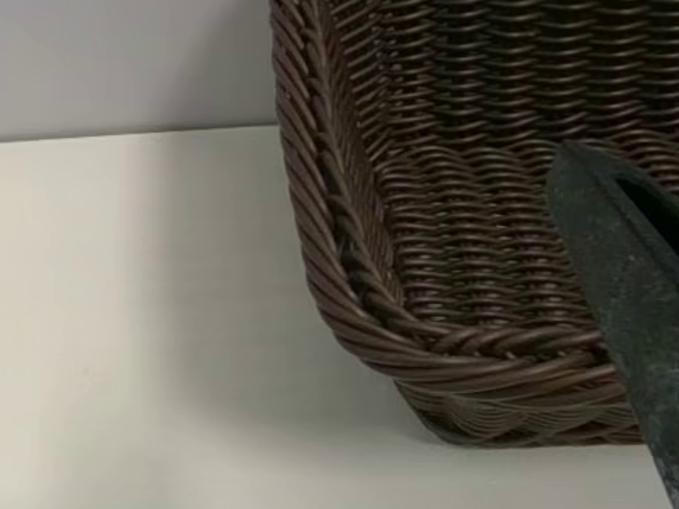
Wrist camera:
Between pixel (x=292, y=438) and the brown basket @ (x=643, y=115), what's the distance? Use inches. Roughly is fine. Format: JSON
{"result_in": 8}
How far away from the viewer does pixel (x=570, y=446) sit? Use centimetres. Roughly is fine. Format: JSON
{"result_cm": 31}
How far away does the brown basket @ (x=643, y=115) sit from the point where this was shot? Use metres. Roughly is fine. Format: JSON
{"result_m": 0.39}
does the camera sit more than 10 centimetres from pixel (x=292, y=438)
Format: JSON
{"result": true}
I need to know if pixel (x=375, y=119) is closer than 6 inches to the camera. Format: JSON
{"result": false}
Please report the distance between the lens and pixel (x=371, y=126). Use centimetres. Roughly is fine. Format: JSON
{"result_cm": 37}
